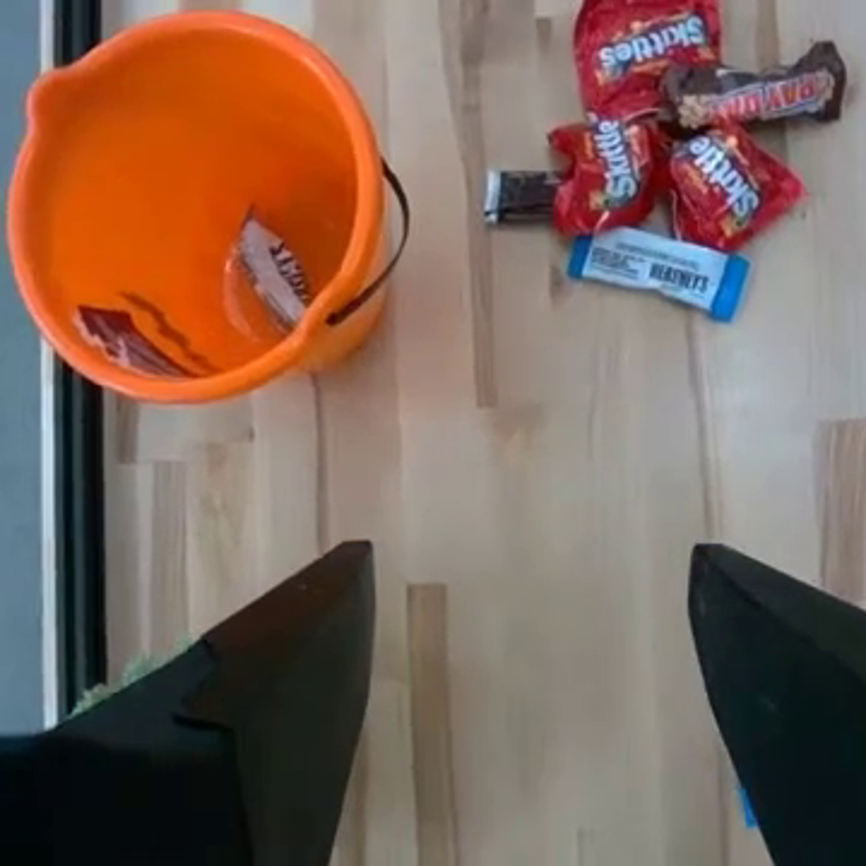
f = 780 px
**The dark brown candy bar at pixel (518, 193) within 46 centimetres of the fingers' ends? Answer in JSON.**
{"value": true}

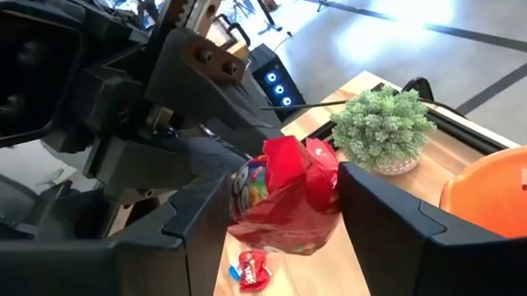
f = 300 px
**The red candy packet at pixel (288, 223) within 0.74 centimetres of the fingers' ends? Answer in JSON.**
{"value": false}

